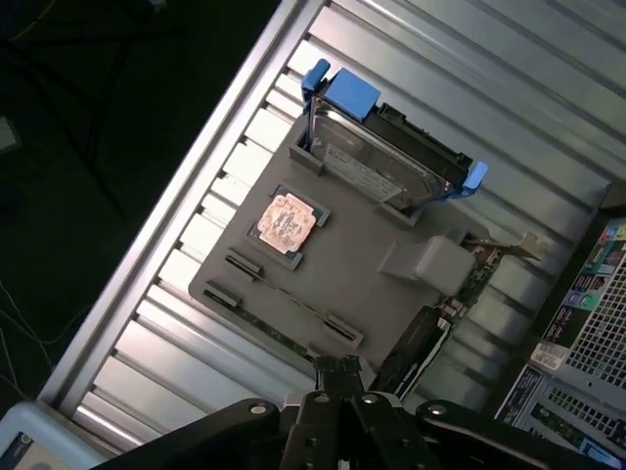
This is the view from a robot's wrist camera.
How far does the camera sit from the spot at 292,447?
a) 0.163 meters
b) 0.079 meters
b)

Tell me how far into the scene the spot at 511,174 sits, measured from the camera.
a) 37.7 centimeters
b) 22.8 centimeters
a)

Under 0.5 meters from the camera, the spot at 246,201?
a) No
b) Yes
b)

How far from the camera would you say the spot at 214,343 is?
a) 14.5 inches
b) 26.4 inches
a)

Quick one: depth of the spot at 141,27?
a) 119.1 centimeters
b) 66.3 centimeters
a)

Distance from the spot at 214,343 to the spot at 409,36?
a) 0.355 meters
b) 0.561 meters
a)

